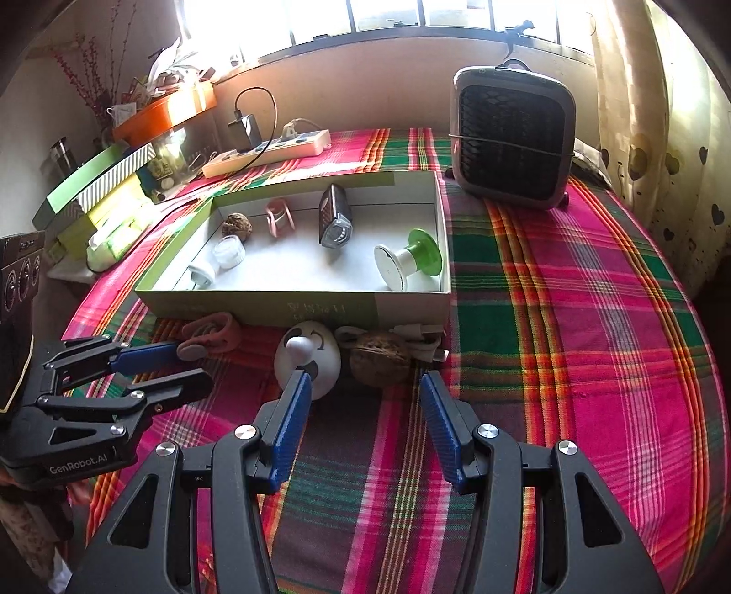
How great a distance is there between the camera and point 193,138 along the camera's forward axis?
0.488 m

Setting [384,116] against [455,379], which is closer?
[455,379]

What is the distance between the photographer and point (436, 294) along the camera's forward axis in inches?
5.19

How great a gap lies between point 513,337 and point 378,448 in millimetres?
97

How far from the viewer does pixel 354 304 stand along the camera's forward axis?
0.475 ft

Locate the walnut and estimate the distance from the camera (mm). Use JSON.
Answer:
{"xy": [379, 358], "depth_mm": 129}

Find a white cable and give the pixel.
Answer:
(423,342)

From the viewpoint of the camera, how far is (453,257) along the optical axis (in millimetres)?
197

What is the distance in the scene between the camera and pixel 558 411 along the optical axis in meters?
0.114

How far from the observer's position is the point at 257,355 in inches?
6.53

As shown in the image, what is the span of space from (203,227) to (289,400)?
248 millimetres

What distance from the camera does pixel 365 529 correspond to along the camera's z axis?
9.6 cm

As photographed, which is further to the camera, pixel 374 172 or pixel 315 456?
pixel 374 172

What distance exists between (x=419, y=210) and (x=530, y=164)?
0.112 m

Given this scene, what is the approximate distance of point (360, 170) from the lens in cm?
32.3

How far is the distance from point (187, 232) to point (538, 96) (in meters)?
0.342

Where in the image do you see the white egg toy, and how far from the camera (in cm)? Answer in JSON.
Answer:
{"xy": [307, 356], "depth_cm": 13.5}

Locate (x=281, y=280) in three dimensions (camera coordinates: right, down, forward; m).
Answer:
(-0.062, -0.020, 0.206)

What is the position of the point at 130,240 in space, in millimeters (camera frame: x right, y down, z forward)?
(-363, -103, 318)

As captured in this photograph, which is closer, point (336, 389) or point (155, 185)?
point (336, 389)
